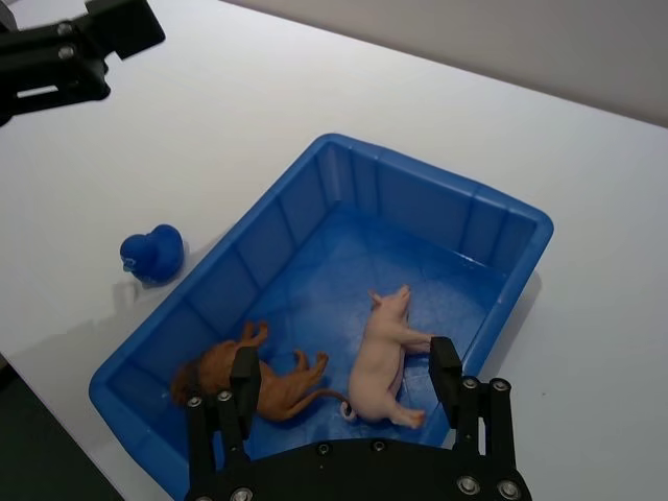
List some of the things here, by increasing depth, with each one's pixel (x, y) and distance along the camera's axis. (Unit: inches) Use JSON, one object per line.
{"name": "pink toy pig", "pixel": [376, 376], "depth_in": 10.0}
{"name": "brown toy lion", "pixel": [281, 399], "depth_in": 10.1}
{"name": "blue rubber duck", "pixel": [156, 258], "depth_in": 13.1}
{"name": "blue plastic bin", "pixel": [350, 217], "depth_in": 14.0}

